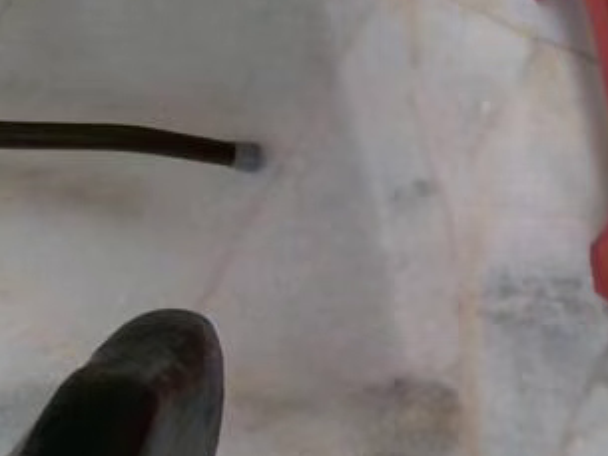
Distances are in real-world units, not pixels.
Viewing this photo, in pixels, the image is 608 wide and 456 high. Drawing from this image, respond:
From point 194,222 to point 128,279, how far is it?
73 mm

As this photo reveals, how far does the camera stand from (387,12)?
716 millimetres

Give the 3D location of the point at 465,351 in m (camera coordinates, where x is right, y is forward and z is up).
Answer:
(0.129, 0.627, -0.098)

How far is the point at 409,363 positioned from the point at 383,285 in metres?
0.066

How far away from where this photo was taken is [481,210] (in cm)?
65.5

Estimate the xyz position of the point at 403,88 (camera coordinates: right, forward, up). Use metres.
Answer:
(0.086, 0.694, 0.119)

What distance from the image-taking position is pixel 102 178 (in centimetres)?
70.4

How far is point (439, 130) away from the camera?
0.679 meters

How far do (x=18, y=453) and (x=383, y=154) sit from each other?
62.5 cm

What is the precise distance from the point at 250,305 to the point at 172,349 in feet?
1.896

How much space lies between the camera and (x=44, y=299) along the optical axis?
678 mm

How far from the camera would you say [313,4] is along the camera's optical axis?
28.66 inches

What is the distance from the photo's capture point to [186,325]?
9.3 centimetres

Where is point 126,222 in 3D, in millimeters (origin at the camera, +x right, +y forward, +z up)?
(-150, 689, 4)

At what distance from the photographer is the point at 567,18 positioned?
2.267 feet

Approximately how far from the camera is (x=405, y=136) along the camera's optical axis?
68.1 centimetres

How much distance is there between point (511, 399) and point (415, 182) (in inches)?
7.61

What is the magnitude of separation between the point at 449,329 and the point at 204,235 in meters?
0.218
